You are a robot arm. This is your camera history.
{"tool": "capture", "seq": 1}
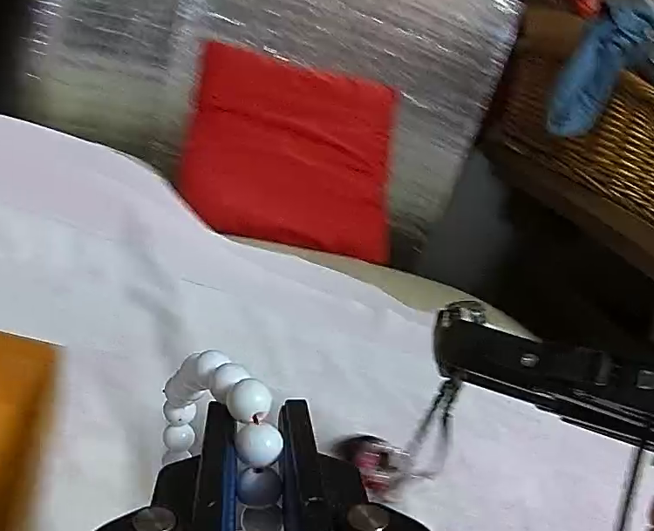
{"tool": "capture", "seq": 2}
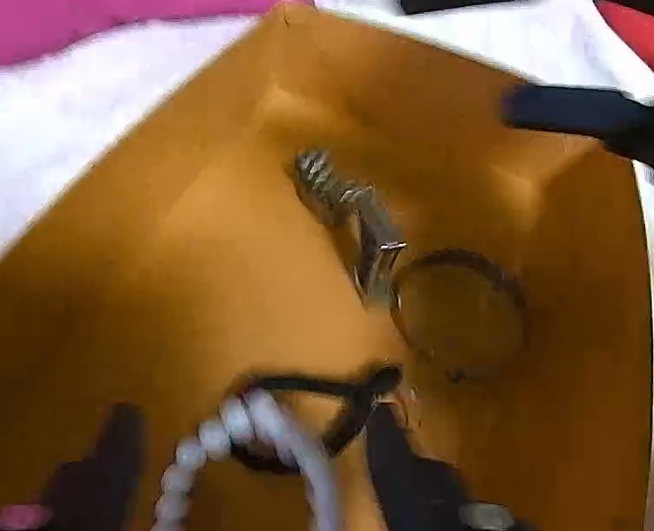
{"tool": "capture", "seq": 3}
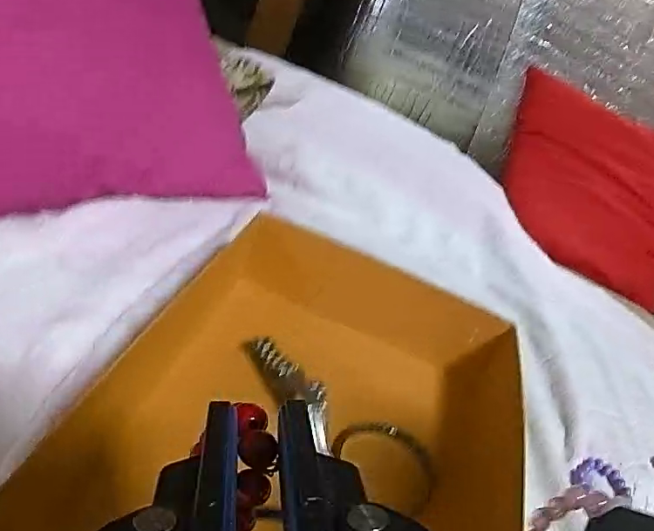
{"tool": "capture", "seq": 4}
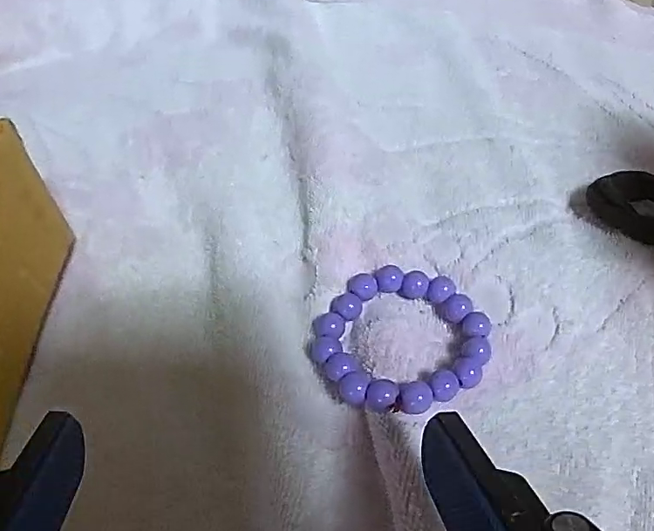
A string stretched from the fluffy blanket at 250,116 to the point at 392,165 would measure 8.3 cm.
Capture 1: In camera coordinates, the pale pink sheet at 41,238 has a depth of 53.5 cm.
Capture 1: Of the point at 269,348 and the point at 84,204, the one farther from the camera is the point at 84,204.
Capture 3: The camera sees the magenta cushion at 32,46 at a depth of 33.7 cm.
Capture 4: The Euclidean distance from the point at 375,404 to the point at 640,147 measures 19.5 cm.
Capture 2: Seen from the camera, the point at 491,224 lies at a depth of 26.3 cm.
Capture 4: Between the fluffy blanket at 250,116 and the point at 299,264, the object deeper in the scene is the fluffy blanket at 250,116.
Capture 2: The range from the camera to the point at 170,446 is 16.3 cm.
